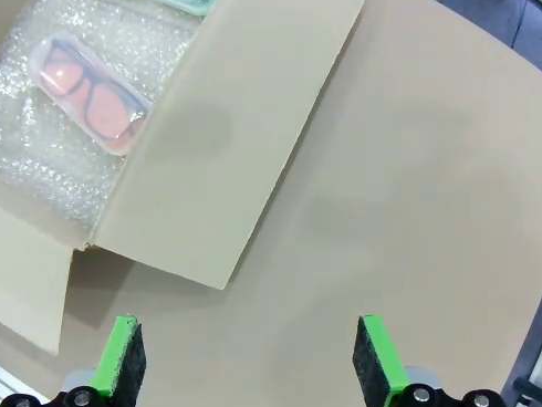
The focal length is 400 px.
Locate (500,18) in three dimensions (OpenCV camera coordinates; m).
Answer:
(0.996, -0.829, 1.419)

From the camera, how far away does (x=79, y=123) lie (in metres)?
0.364

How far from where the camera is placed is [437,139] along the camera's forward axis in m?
0.393

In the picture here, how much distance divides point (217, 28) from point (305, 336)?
0.940 feet

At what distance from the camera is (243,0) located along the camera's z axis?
0.303 m

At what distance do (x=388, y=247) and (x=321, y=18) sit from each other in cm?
23.1

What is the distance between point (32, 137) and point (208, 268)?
0.234 metres

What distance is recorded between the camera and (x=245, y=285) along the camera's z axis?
1.210 ft

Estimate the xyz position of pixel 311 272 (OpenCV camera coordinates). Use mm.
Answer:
(38, 65, 373)

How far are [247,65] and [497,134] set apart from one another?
0.289m

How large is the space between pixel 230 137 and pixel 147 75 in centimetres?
13.0

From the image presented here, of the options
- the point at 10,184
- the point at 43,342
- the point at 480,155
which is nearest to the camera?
the point at 43,342

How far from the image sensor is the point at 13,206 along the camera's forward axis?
28.1 centimetres

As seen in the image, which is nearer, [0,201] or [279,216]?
[0,201]

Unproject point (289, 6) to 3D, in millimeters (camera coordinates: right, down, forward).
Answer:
(16, -177, 328)

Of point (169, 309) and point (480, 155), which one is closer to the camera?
point (169, 309)

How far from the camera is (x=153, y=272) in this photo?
0.366 metres

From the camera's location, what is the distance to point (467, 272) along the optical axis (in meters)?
0.380

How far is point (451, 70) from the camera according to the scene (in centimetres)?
40.3

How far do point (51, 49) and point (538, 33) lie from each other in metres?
1.906

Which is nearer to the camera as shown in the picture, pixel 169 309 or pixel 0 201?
pixel 0 201

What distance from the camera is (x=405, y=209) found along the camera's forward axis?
15.09 inches

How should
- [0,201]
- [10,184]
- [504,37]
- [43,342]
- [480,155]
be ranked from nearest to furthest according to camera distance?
[0,201], [43,342], [10,184], [480,155], [504,37]
